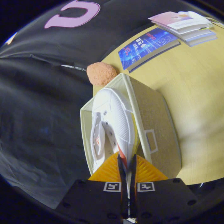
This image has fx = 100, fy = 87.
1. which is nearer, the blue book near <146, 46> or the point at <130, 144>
the point at <130, 144>
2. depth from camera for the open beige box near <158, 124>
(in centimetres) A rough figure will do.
18 centimetres
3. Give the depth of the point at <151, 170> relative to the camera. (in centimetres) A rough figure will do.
9 centimetres
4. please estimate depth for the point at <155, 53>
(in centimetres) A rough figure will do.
30 centimetres
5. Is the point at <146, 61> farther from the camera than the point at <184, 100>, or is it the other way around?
the point at <146, 61>
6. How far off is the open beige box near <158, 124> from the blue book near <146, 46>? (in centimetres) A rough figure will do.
35 centimetres
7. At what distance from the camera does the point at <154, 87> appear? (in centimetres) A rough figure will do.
31 centimetres
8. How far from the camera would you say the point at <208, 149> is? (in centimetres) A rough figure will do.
15 centimetres
